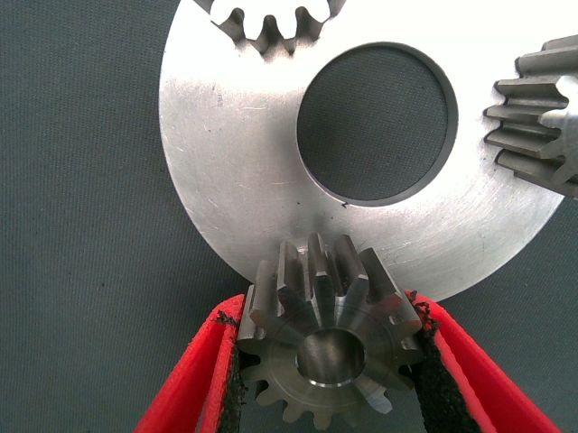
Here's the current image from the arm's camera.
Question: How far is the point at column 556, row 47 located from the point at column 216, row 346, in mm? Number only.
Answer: 120

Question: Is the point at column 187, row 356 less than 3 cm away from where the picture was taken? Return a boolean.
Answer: False

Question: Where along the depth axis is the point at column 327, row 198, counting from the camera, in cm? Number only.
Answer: 11.6

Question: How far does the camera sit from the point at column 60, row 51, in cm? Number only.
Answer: 10.9

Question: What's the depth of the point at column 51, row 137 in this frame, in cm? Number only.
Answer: 11.6

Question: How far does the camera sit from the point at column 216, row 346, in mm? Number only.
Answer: 75

